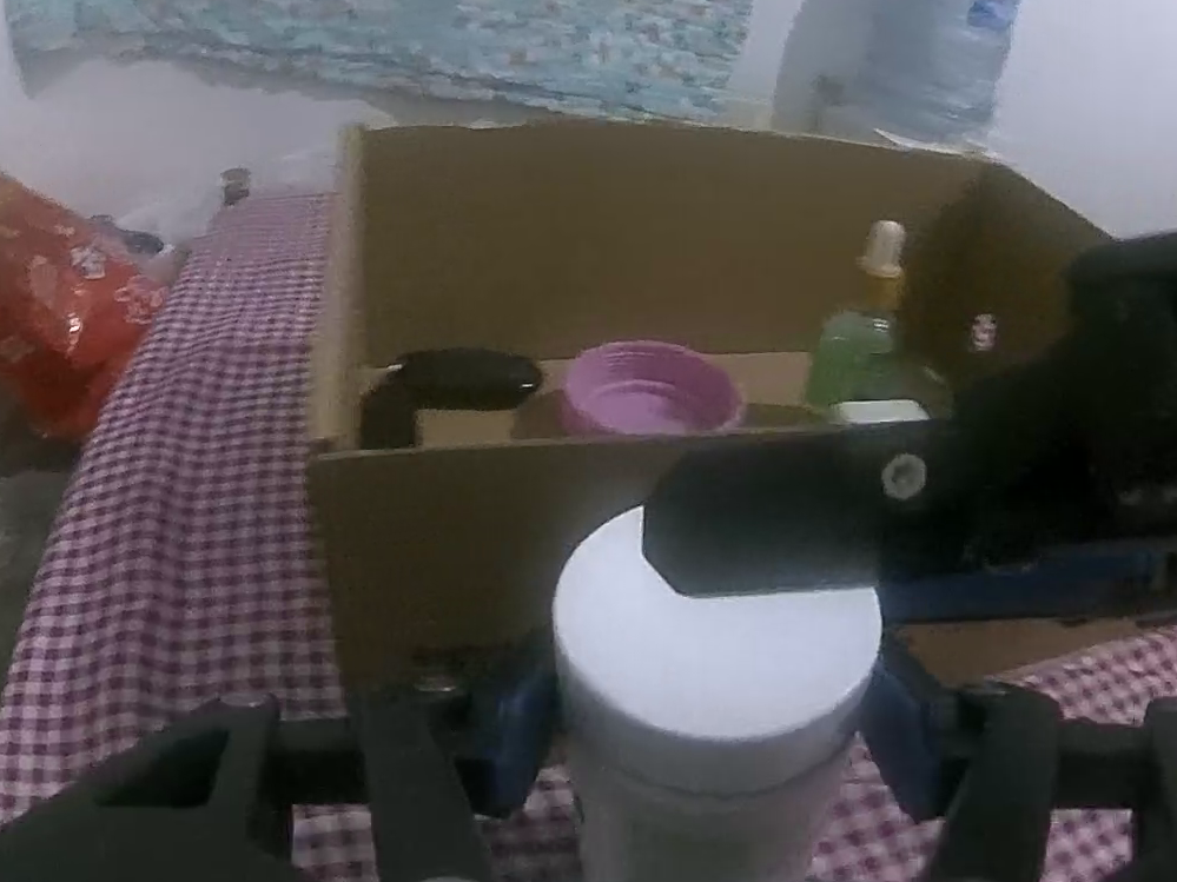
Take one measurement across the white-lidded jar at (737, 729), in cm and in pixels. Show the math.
Real size ~ 4.1 cm
Edges: (559, 679), (845, 760)
Apparent size = sqrt((845 - 559)**2 + (760 - 679)**2) = 297 px
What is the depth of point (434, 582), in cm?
17.5
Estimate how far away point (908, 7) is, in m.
1.352
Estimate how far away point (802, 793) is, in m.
0.118
